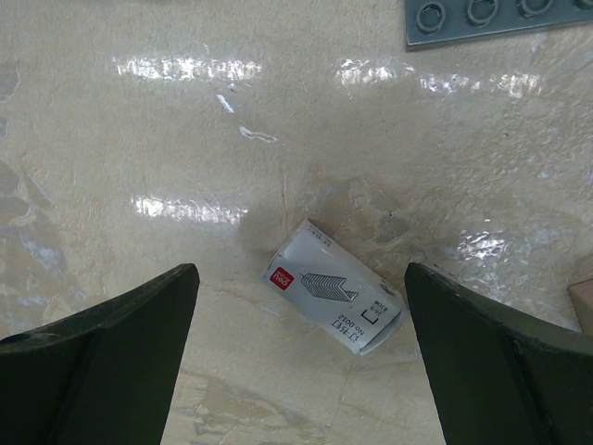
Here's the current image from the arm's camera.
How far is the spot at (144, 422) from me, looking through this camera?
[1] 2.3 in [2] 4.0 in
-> 2
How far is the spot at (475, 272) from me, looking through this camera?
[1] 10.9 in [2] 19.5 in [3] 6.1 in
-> 3
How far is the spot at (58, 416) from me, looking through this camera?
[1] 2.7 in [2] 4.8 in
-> 1
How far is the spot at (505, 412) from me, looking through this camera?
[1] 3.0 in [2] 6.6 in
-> 1
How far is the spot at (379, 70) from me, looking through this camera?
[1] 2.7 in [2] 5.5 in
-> 2
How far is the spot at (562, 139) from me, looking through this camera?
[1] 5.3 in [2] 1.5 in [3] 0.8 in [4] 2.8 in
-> 1
